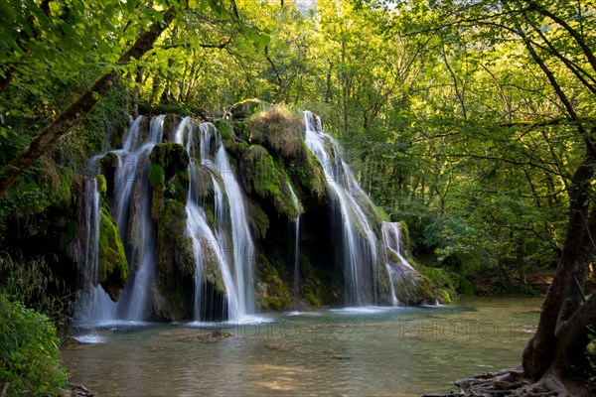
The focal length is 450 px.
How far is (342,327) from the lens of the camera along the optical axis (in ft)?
36.8

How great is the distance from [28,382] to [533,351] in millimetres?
5283

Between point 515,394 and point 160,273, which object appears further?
point 160,273

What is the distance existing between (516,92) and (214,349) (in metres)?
7.38

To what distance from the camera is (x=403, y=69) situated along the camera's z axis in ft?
84.0

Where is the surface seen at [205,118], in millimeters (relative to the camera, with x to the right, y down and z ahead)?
(-4544, -3912, 21828)

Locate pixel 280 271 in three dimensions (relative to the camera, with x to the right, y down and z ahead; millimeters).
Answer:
(-630, 2646, 16172)

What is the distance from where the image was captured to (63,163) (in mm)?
11227

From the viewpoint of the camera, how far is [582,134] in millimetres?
4418

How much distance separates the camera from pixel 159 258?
12031 millimetres

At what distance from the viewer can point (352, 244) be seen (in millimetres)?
17125

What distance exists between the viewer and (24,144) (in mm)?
7727

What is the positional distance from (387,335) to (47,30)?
8.69 m

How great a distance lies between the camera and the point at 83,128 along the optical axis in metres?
12.3

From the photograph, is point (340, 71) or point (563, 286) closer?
point (563, 286)

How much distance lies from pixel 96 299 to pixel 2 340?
23.0ft

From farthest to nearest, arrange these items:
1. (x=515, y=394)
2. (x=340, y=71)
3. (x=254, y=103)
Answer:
(x=340, y=71)
(x=254, y=103)
(x=515, y=394)

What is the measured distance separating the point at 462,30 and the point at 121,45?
4.64 m

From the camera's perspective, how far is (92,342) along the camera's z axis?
26.8 ft

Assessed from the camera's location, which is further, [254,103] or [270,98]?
[270,98]

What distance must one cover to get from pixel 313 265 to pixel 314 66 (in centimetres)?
1389

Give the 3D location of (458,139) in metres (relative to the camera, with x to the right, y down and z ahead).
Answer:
(2.18, -0.80, 6.06)

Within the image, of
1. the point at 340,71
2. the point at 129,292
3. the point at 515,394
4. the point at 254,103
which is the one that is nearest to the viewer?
the point at 515,394
